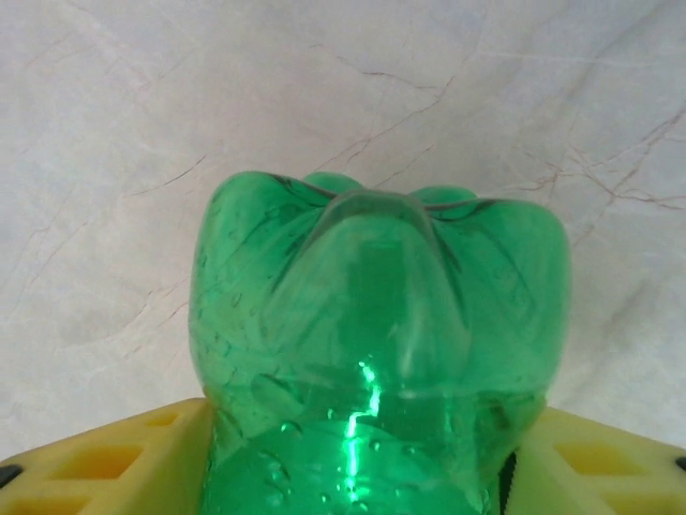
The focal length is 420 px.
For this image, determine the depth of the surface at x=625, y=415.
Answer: 104 millimeters
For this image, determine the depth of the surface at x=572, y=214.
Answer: 101 millimeters
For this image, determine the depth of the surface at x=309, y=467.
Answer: 62 millimeters
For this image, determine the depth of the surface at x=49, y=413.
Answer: 176 millimeters
